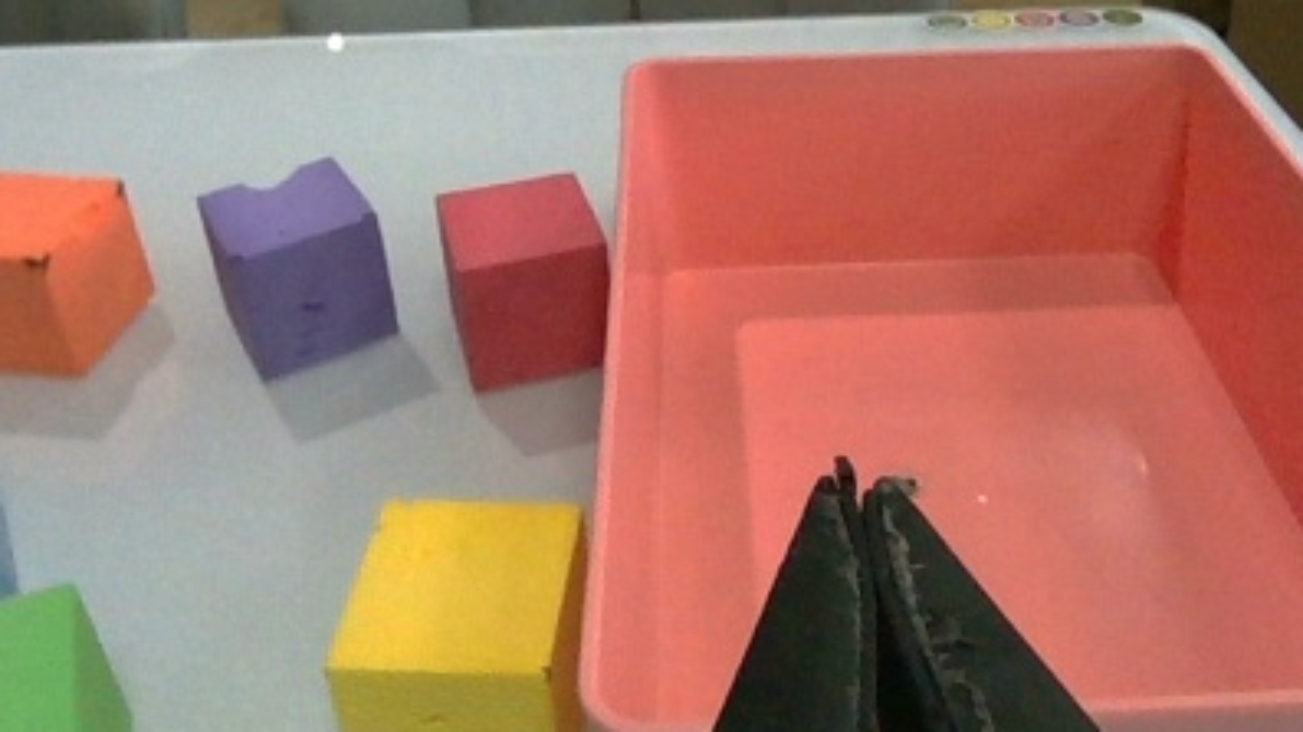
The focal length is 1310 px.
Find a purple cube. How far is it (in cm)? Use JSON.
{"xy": [293, 247], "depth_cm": 51.6}
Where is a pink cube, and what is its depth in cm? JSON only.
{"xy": [526, 264], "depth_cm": 50.4}
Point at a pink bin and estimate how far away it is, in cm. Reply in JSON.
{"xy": [1038, 280], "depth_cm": 58.5}
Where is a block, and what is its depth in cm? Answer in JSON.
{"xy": [454, 654], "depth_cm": 34.3}
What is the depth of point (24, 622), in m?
0.351
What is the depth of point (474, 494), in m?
0.485
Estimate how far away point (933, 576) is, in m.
0.085
